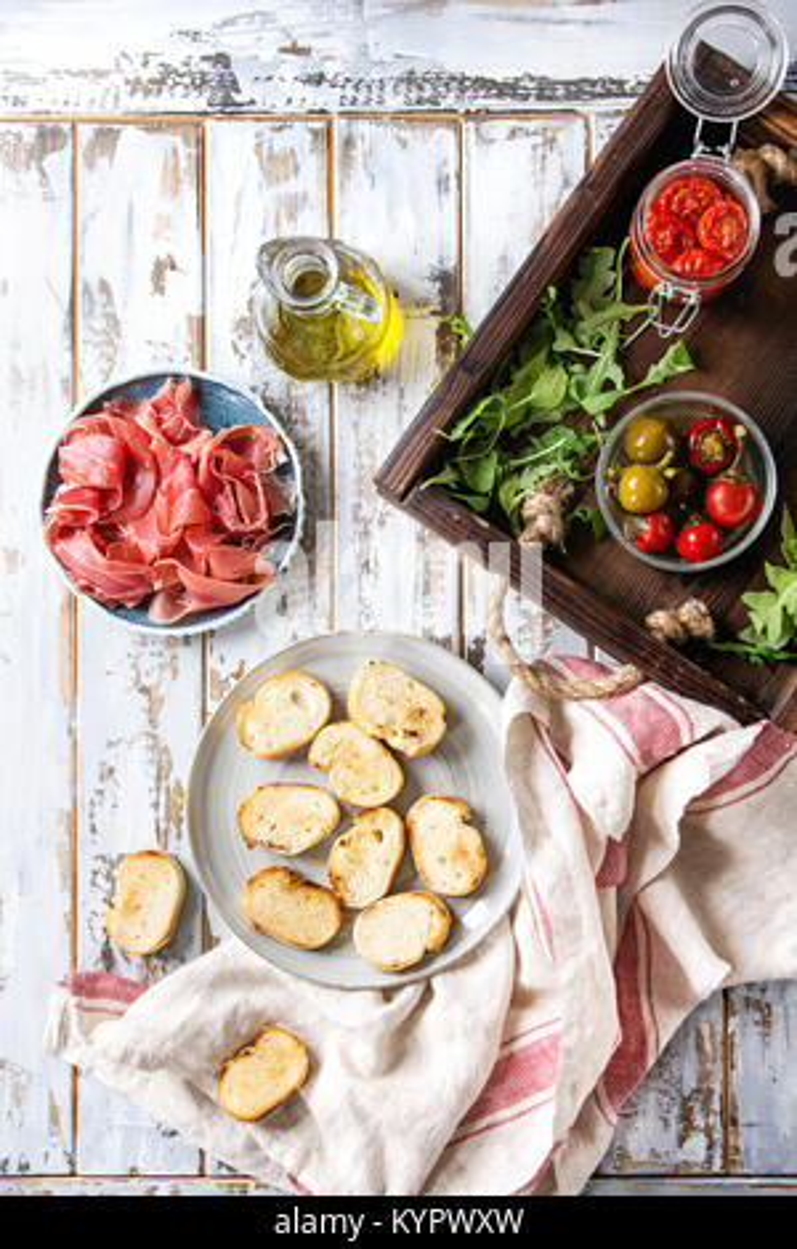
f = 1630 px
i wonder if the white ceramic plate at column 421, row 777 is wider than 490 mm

No

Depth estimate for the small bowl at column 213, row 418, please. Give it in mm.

1088 mm

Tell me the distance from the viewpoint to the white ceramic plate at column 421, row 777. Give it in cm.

108.6 cm

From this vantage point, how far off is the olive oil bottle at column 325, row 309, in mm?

1013 mm

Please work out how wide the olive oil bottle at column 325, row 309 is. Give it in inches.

3.5 in

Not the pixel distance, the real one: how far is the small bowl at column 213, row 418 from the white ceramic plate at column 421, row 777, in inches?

10.9 in

